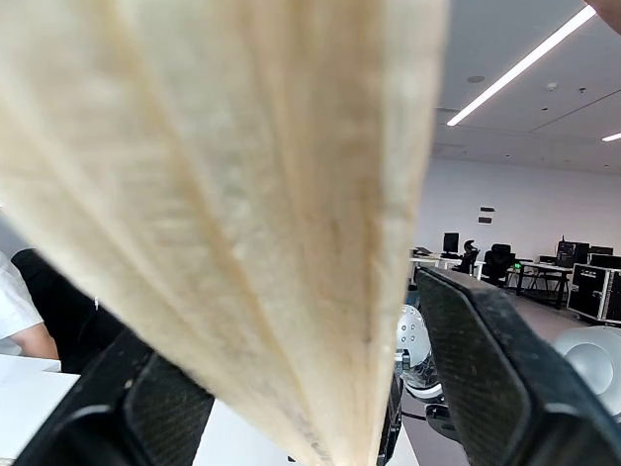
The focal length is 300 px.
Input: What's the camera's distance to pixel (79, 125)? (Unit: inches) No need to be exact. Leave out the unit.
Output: 3
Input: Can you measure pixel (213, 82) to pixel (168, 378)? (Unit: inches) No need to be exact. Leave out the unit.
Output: 3
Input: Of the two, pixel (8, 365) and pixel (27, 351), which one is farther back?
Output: pixel (27, 351)
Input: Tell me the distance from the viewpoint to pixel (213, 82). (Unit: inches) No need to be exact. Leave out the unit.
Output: 3
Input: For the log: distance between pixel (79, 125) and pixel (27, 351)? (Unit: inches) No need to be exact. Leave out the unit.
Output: 40
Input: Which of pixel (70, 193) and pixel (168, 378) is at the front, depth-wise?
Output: pixel (168, 378)
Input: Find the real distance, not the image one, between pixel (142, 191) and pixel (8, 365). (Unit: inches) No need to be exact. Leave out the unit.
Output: 35
